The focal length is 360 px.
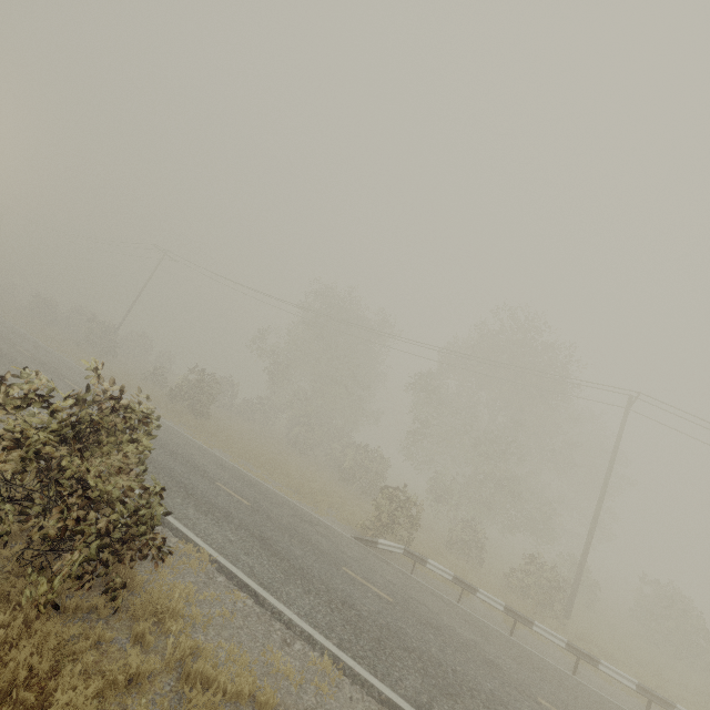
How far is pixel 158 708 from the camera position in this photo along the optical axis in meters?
4.93

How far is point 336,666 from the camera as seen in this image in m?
7.19

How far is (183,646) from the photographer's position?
5801 millimetres

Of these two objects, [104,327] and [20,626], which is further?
[104,327]

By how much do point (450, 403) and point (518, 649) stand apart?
55.6ft

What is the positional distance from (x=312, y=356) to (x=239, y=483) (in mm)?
19454

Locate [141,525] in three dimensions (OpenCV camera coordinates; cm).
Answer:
(-350, 279, 582)

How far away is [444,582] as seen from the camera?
1516 cm

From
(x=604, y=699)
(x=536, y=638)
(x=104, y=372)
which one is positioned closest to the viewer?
(x=604, y=699)

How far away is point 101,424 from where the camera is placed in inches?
233

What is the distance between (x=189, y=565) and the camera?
8234 mm

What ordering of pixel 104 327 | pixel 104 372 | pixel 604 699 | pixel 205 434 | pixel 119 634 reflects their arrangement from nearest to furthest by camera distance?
pixel 119 634 → pixel 604 699 → pixel 205 434 → pixel 104 372 → pixel 104 327

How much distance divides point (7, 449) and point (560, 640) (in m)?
16.3

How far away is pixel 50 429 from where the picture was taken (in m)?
5.25

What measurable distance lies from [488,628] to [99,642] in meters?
11.8

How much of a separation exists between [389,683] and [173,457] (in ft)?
36.4

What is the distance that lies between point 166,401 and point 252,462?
9985 millimetres

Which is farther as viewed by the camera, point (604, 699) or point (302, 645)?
point (604, 699)

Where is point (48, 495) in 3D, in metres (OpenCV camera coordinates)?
(-4.73, 2.16, 5.47)

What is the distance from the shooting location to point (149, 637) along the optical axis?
5.71 meters

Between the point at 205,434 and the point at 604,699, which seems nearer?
the point at 604,699

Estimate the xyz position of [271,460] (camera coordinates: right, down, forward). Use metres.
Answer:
(-5.06, 6.40, 21.44)
